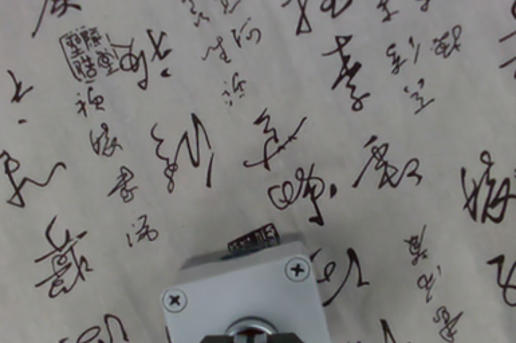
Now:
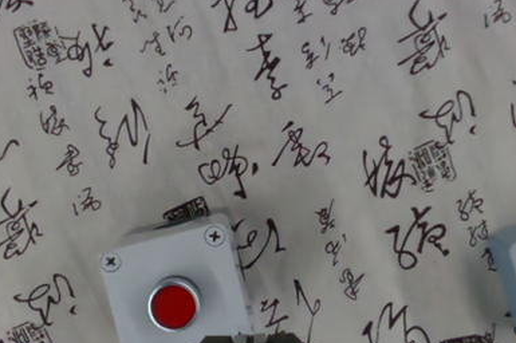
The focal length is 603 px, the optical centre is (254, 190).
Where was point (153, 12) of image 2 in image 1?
[216, 14]
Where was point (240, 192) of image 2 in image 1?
[316, 218]
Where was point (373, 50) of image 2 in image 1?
[470, 51]
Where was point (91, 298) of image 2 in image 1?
[147, 341]
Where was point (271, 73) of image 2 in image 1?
[351, 80]
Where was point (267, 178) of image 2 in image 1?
[348, 202]
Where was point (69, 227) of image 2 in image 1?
[122, 260]
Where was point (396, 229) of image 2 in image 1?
[499, 260]
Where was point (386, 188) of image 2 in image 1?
[488, 211]
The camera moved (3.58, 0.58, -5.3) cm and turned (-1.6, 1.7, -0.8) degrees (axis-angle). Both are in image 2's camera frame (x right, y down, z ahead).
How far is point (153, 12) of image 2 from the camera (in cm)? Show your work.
Same point in image 1: (216, 14)
Lens distortion: small
Corrected for the turn = (216, 14) rotated by (1.6, -1.7, 0.8) degrees = (200, -5)
Disparity in x = 200 - 153 = 47 px
Pixels from centre = 200 - 254 = -54 px
Depth = (focal length * move right - pixels from centre * move ahead) / disparity = (603 * 3.58 - (-54) * (-5.3)) / 47 = (2158.74 - 286.2) / 47 = 1872.54 / 47 = 39.8 cm
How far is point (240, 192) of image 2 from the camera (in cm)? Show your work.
Same point in image 1: (316, 218)
Lens distortion: small
Corrected for the turn = (316, 218) rotated by (1.6, -1.7, 0.8) degrees = (298, 202)
Disparity in x = 298 - 240 = 58 px
Pixels from centre = 298 - 254 = 44 px
Depth = (focal length * move right - pixels from centre * move ahead) / disparity = (603 * 3.58 - 44 * (-5.3)) / 58 = (2158.74 - (-233.2)) / 58 = 2391.94 / 58 = 41.2 cm
